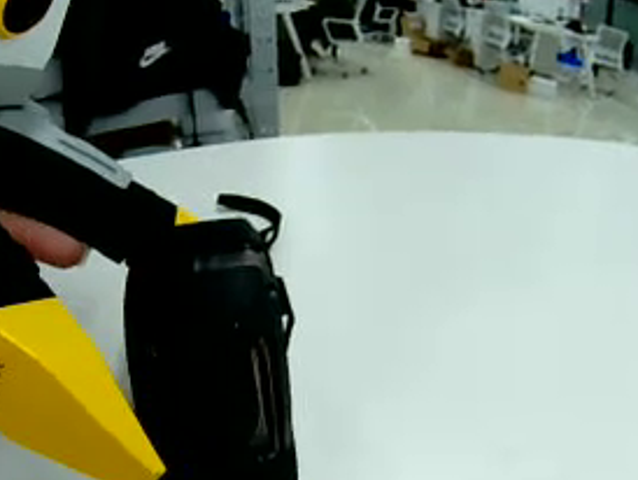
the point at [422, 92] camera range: 3173 mm
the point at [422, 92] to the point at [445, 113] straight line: 465 mm
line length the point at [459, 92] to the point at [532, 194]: 3159 mm
